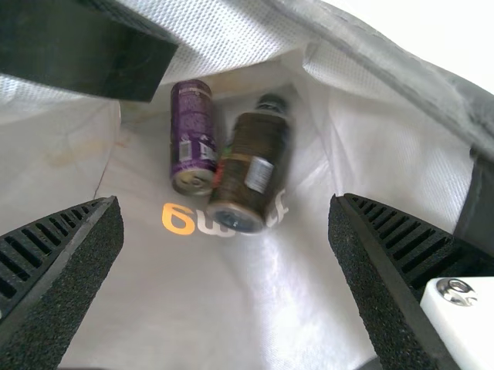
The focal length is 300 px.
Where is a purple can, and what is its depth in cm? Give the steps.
Position in the image: (193, 144)
Edges: (170, 137), (214, 137)
Apparent size = 214 - 170 = 44 px
Physical size ≈ 5.1 cm
Distance from the camera = focal length * physical size / apparent size = 300 * 5.1 / 44 = 34.8 cm
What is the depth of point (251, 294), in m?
0.290
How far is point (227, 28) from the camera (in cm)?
10.2
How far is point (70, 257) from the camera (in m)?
0.078
